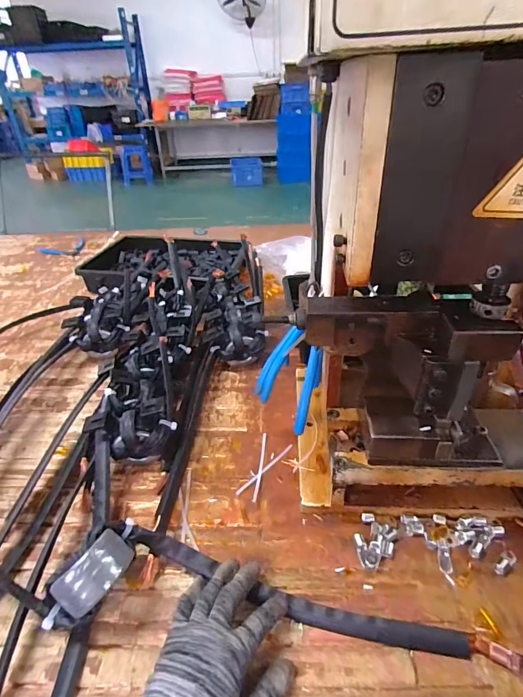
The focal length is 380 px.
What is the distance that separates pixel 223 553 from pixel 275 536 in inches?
2.31

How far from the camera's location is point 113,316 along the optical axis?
664 millimetres

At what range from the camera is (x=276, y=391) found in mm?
612

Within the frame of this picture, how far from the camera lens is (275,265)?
3.120 feet

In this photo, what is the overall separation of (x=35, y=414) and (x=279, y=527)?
15.85 inches

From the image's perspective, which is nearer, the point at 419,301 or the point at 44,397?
the point at 419,301

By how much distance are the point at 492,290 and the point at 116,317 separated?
58.4cm

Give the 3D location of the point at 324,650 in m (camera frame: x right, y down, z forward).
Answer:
(0.054, 0.260, 0.343)

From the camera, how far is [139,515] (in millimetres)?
454

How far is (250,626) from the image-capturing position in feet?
1.067

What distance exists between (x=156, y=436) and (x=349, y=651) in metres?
0.290

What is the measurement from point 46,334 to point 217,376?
385 mm

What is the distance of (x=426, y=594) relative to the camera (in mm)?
377

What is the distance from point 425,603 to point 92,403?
0.498m

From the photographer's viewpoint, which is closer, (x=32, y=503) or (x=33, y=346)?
(x=32, y=503)

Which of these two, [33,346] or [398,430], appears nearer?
[398,430]

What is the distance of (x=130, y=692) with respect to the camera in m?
0.327

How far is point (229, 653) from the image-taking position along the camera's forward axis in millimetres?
305

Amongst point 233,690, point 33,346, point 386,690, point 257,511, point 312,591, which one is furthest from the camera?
point 33,346

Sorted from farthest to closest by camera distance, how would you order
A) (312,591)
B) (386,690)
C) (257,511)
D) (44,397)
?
(44,397) > (257,511) > (312,591) > (386,690)

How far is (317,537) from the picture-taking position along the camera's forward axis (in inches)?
16.68

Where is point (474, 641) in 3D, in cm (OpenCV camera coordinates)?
(18.1, 24.8, 33.7)

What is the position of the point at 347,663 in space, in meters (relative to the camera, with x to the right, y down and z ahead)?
(0.073, 0.265, 0.335)
